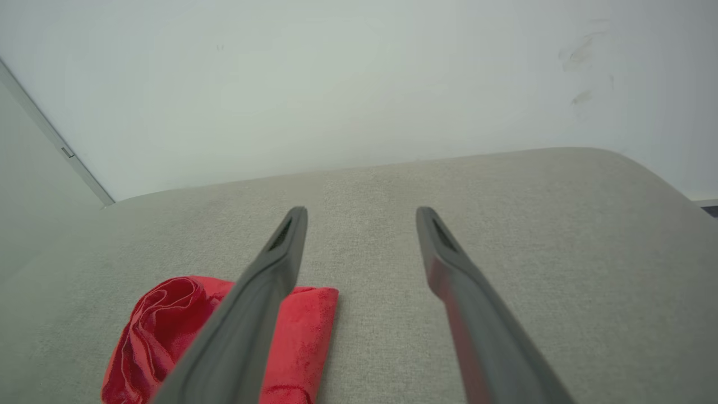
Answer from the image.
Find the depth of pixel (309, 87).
62.5 centimetres.
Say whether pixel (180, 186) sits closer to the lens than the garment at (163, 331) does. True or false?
False.
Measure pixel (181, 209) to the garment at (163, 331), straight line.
35.8 centimetres.
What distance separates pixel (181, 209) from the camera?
51.7 centimetres.
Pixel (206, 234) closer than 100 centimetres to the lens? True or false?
True.
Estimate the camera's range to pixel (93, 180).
89.7 centimetres.
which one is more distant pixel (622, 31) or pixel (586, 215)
Pixel (622, 31).
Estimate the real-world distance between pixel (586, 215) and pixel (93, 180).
130.9 centimetres.
